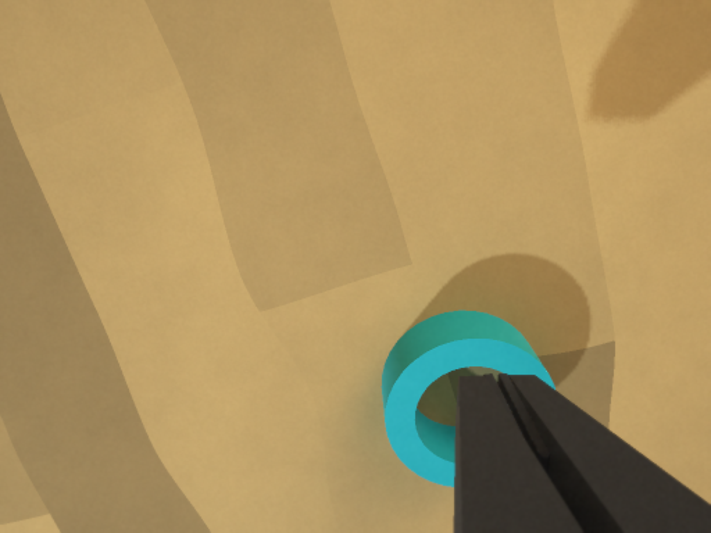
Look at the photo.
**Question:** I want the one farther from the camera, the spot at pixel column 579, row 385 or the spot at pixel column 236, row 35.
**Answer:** the spot at pixel column 579, row 385

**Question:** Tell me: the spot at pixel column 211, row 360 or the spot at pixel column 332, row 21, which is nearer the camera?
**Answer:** the spot at pixel column 332, row 21

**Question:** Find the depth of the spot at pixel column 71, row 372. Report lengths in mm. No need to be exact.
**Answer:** 178 mm

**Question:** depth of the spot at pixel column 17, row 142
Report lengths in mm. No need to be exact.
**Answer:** 155 mm

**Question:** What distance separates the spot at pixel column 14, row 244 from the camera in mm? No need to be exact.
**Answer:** 165 mm

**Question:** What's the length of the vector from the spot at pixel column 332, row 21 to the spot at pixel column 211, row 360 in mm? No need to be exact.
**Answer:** 104 mm

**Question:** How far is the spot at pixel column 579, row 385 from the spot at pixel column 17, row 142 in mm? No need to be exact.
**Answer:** 178 mm

